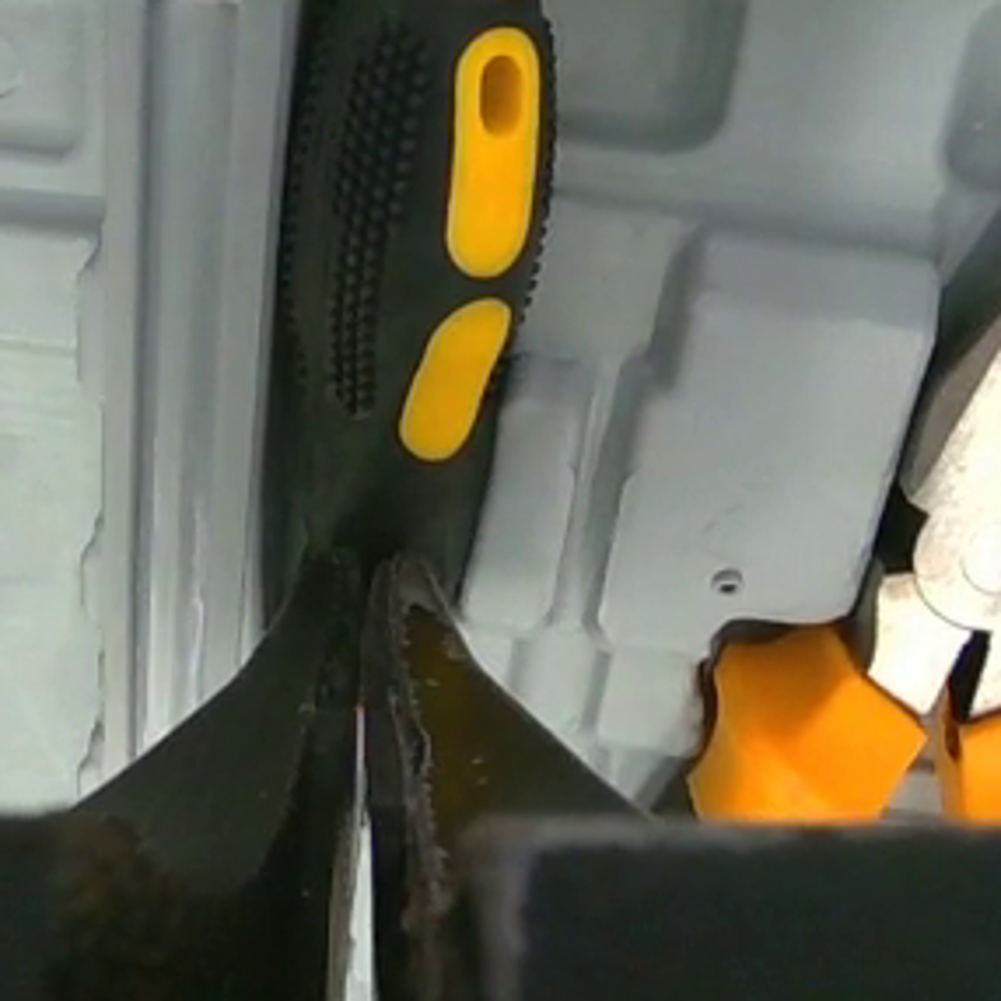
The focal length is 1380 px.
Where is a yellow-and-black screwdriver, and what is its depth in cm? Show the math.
Position in the image: (414, 197)
Edges: (280, 246), (534, 274)
Size in the image = sqrt((534 - 280)**2 + (274 - 246)**2) = 256 px
True size ~ 2.5 cm
Depth = focal length * true size / size in the image = 1380 * 2.5 / 256 = 13.5 cm
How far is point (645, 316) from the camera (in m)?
0.142
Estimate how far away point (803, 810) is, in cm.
15.2
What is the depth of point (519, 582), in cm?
15.2
